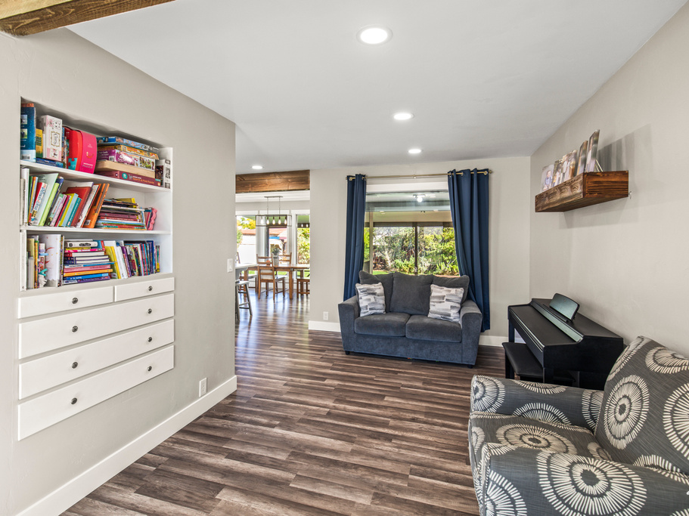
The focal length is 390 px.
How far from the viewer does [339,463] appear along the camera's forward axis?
7.92 ft

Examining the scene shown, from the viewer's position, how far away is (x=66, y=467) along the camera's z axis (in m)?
1.96

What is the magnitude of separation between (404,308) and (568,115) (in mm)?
2750

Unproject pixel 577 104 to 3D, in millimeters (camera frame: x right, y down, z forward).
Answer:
(1798, -1188, 3088)

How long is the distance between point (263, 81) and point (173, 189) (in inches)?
37.4

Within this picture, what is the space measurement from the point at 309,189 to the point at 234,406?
11.7 feet

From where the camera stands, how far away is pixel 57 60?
1875 mm

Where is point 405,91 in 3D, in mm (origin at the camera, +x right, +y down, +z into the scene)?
(425, -1181, 2784)

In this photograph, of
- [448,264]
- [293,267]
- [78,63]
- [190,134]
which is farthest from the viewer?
[293,267]

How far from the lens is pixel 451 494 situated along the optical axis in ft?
6.96

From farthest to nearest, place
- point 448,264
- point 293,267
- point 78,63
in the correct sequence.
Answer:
1. point 293,267
2. point 448,264
3. point 78,63

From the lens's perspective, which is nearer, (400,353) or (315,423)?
(315,423)

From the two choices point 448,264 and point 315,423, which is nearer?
point 315,423

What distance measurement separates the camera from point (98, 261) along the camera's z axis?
215 centimetres

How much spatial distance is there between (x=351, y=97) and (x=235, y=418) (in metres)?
2.57

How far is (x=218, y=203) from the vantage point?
3176mm

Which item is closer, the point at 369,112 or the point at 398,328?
the point at 369,112

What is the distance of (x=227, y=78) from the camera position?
251 cm

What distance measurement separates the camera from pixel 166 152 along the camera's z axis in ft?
8.72

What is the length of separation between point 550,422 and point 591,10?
196cm

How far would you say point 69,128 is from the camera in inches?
79.2

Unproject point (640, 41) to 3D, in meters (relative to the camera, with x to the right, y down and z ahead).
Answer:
(1.58, -1.16, 2.15)

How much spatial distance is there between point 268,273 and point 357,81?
22.3ft
